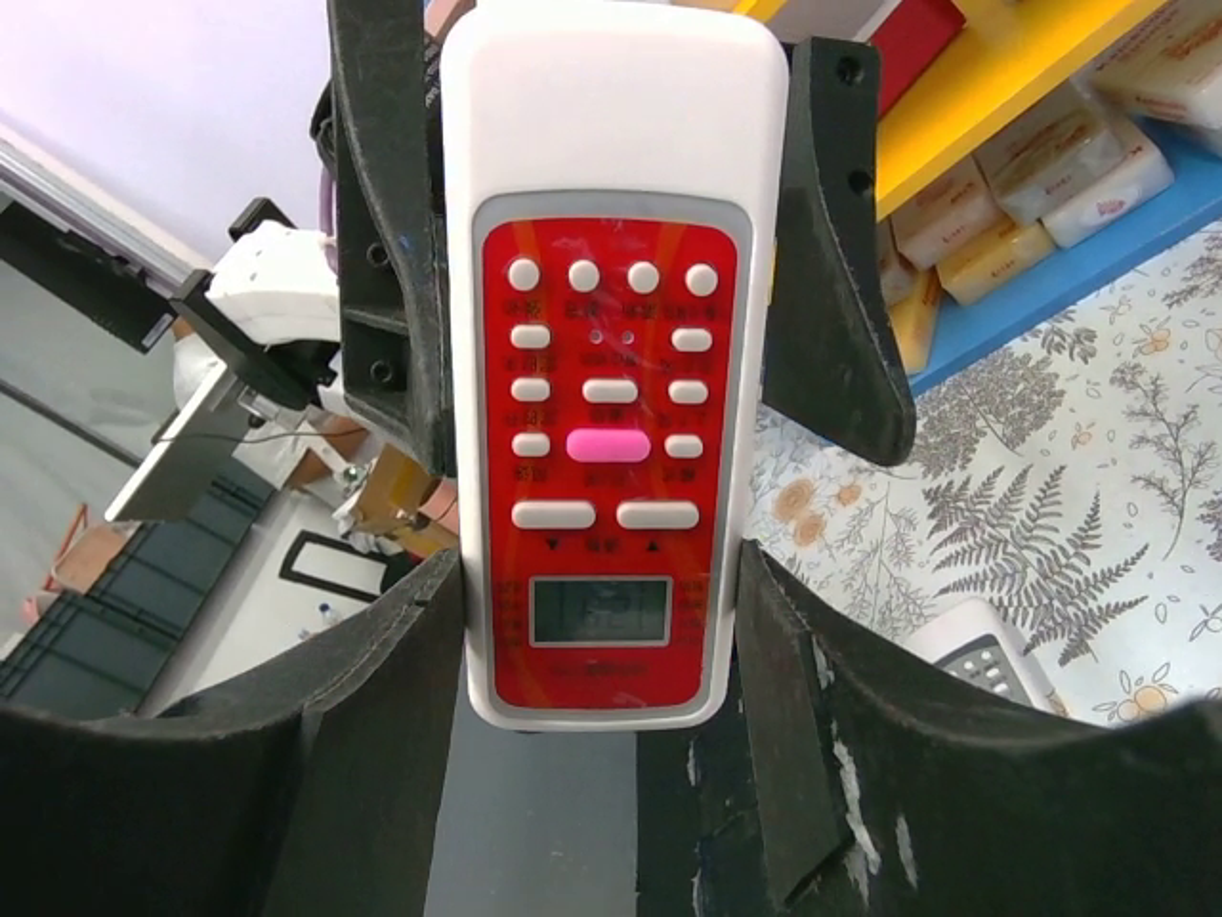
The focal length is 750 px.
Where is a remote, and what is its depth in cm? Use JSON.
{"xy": [617, 128], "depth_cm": 11.2}
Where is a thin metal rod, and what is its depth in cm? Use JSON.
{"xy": [14, 392], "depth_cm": 237.9}
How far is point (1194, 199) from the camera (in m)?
0.437
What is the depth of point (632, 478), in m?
0.130
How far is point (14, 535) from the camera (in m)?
2.177
